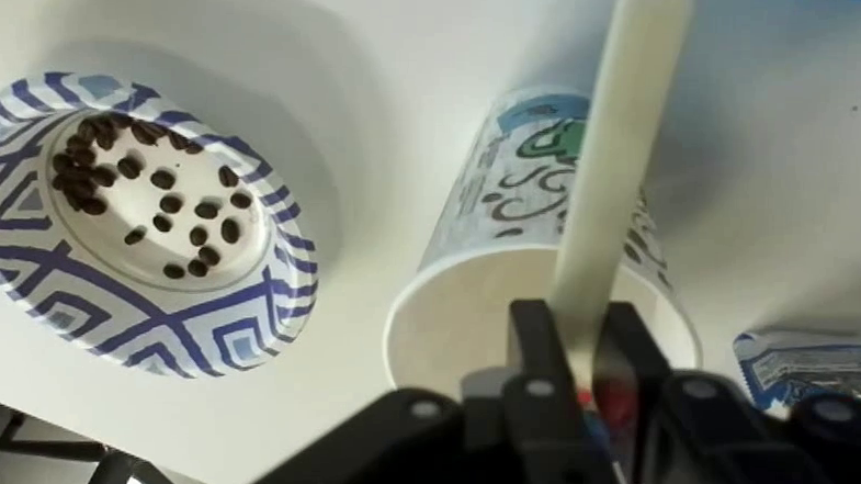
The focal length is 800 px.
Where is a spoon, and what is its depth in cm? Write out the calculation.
Position in the image: (612, 172)
Edges: (576, 174), (640, 192)
Span in pixels = √((640 − 576)² + (192 − 174)²) = 66 px
True span ≈ 1.2 cm
Depth = focal length × true span / span in pixels = 800 × 1.2 / 66 = 14.5 cm
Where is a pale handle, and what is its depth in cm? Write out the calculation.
Position in the image: (634, 94)
Edges: (576, 175), (639, 192)
Span in pixels = √((639 − 576)² + (192 − 175)²) = 65 px
True span ≈ 1.2 cm
Depth = focal length × true span / span in pixels = 800 × 1.2 / 65 = 14.8 cm
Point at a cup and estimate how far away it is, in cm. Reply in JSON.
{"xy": [511, 199], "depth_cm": 22.3}
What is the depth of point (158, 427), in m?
0.466
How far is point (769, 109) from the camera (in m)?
0.285
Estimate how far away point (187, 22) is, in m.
0.297
